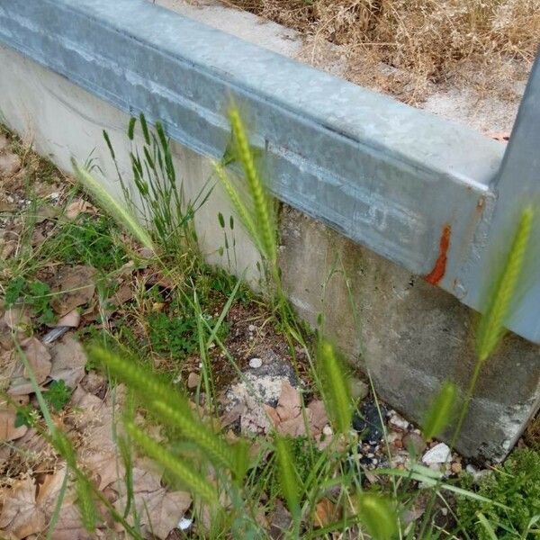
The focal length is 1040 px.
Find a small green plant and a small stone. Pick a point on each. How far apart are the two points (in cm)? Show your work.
Small green plant: at (159, 190), depth ≈ 138.8 cm
Small stone: at (369, 422), depth ≈ 138.6 cm
Difference in the image plane ≈ 41.6 cm
Depth difference = 138.8 - 138.6 = 0.2 cm
Distance = sqrt(difference in the image plane^2 + depth difference^2) = sqrt(41.6^2 + 0.2^2) = 41.6 cm
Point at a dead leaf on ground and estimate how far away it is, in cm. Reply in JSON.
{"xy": [156, 503], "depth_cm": 130.6}
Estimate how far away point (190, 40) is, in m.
1.234
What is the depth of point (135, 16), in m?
1.284
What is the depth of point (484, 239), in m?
1.061
